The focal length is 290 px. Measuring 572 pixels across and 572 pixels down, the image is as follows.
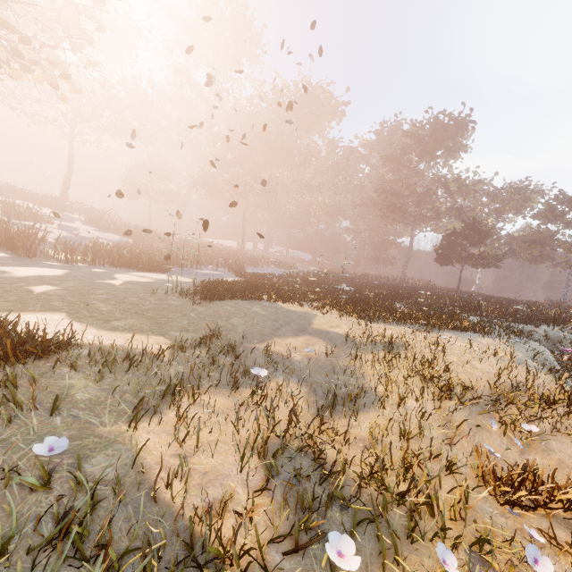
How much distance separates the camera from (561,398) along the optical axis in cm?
631

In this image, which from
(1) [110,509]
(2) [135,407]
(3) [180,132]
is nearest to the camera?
(1) [110,509]

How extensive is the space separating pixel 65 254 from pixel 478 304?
23646 mm

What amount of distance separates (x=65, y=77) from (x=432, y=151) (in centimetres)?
4546

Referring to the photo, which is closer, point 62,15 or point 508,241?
point 62,15

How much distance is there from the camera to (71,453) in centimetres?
295

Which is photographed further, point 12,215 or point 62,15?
point 12,215

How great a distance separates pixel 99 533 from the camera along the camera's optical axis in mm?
2307

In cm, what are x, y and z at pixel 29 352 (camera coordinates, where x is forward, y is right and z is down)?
(444, -399, 103)

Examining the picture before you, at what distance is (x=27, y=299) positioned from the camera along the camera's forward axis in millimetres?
8047

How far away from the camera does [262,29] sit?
4856 cm

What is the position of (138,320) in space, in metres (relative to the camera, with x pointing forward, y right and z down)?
(7.74, -4.00, 0.93)

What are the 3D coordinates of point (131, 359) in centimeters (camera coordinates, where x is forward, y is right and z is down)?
(484, -261, 125)

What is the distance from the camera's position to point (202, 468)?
3.14 metres

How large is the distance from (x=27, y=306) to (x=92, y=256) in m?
12.6

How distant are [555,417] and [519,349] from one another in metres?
4.27

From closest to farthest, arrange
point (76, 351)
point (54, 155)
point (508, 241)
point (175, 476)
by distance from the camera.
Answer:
point (175, 476) → point (76, 351) → point (508, 241) → point (54, 155)

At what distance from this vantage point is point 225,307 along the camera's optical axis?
10.5m

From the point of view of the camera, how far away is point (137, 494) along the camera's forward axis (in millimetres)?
2695

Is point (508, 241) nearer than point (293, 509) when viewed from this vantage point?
No

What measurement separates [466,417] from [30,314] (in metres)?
9.87

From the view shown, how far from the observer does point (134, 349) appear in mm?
5754

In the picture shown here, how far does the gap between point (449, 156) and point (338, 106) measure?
82.1 feet
